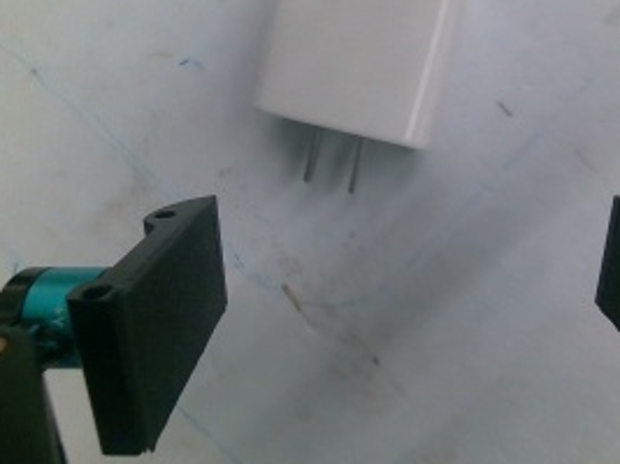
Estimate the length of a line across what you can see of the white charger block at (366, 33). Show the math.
Actual span ≈ 4.4 cm
Endpoints: (276, 15), (447, 50)
Span in the image = √((447 − 276)² + (50 − 15)²) = 175 px
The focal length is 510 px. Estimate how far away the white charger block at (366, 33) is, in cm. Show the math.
Depth = focal length × actual span ÷ span in the image = 510 × 4.4 ÷ 175 = 12.8 cm
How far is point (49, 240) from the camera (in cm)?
16.3
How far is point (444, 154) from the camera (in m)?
0.149
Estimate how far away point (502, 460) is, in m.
0.158
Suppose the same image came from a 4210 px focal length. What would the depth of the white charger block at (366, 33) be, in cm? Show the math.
Depth = focal length × actual span ÷ span in the image = 4210 × 4.4 ÷ 175 = 105.9 cm
